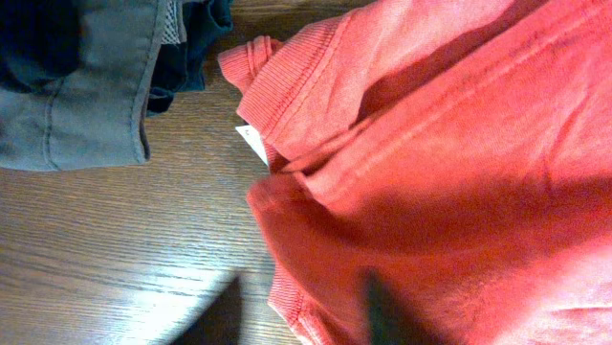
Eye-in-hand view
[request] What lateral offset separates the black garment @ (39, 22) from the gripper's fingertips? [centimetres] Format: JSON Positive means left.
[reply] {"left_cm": 9.0}
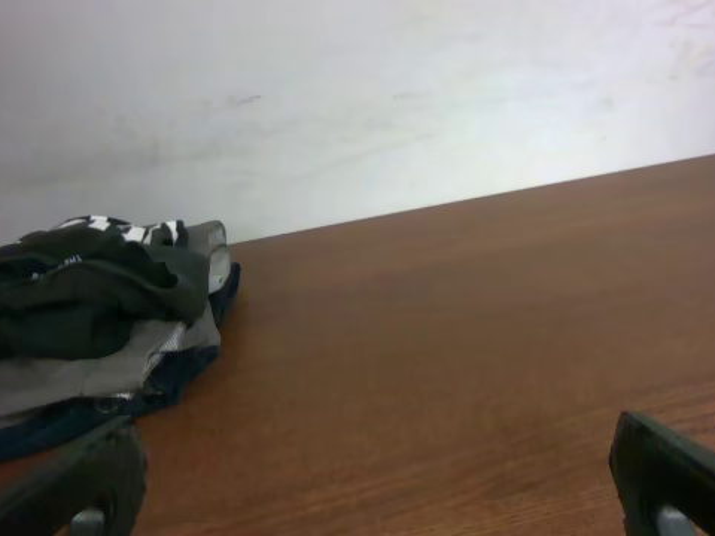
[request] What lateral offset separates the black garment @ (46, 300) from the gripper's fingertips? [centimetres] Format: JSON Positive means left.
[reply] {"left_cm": 22.6}
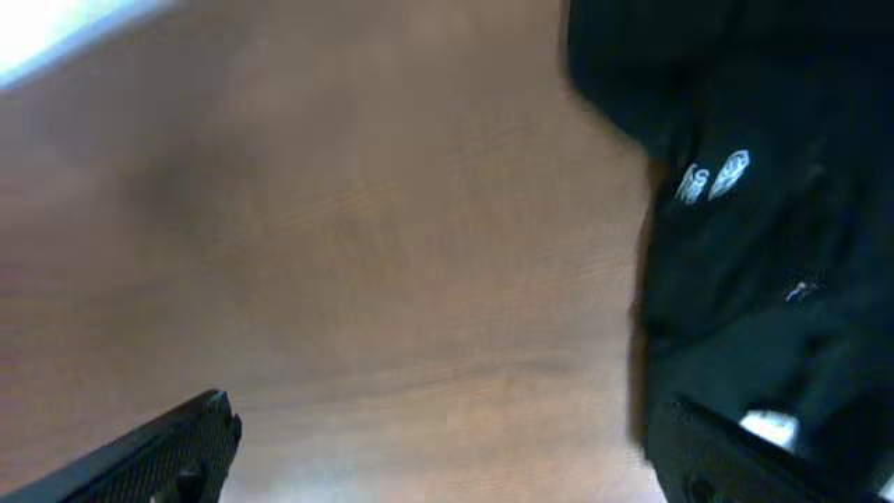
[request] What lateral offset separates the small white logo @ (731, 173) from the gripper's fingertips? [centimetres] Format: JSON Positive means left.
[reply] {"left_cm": -18.8}
